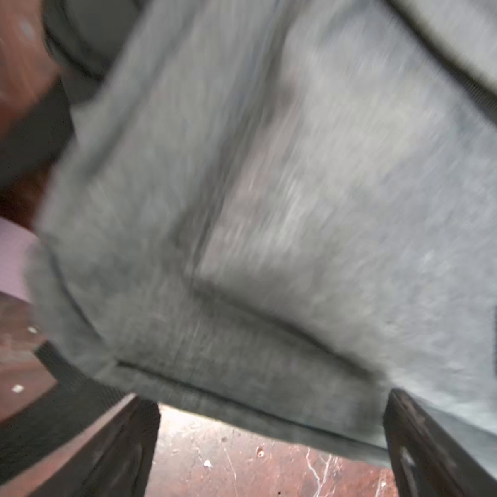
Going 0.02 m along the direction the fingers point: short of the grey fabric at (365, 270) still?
yes

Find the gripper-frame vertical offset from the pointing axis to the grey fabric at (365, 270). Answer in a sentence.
The gripper should go 0.031 m up.

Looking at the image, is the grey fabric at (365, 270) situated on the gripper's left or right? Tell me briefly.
Right, I think.

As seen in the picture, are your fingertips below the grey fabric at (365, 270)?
Yes.

